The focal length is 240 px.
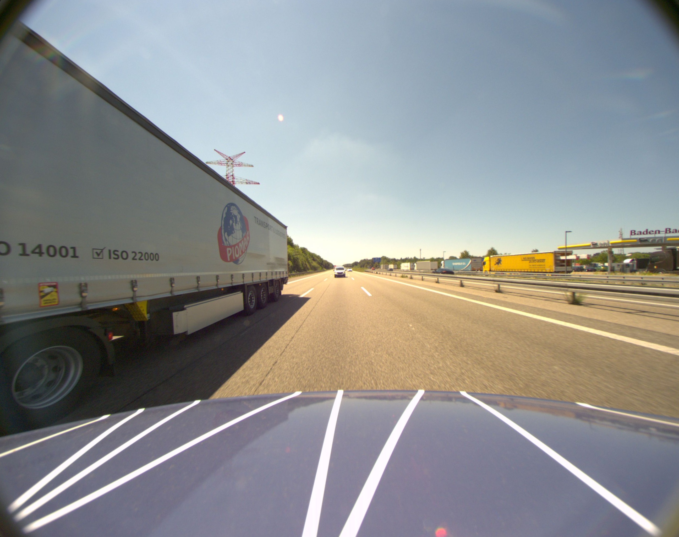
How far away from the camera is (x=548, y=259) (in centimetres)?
3402

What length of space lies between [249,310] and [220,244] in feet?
8.97

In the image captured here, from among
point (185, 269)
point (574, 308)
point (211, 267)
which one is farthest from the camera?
point (574, 308)

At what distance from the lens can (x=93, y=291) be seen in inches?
115

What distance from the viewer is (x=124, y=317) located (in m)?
3.93

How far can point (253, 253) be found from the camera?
8.36 meters

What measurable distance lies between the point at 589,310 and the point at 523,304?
5.75ft

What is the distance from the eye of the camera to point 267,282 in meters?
9.76

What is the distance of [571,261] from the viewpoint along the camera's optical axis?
33.2 meters

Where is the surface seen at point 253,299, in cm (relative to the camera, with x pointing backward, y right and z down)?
(-855, -311, 102)

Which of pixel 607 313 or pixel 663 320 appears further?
pixel 607 313

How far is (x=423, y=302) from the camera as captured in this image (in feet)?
34.6

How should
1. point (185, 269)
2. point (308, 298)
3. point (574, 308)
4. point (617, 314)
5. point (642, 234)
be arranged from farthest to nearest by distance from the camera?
point (642, 234) → point (308, 298) → point (574, 308) → point (617, 314) → point (185, 269)

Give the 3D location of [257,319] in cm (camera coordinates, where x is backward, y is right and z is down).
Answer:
(-814, -286, 164)

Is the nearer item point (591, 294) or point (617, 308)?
point (591, 294)

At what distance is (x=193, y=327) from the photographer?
4927mm

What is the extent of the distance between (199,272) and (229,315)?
184 centimetres

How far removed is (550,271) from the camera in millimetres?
34304

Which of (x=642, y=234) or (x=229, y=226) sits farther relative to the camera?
(x=642, y=234)

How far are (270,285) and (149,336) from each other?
21.7 feet

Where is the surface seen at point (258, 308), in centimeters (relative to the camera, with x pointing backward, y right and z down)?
(-912, -314, 141)

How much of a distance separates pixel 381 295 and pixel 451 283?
9.53 meters

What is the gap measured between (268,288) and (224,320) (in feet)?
13.1
